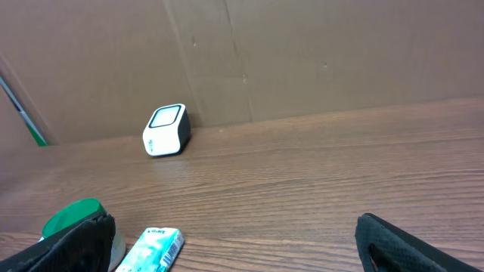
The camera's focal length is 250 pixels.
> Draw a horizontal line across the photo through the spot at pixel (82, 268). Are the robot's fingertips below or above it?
Above
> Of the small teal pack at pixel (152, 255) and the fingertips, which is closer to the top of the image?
The fingertips
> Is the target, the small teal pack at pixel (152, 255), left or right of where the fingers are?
Left
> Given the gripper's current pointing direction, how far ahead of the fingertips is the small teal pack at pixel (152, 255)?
133 millimeters
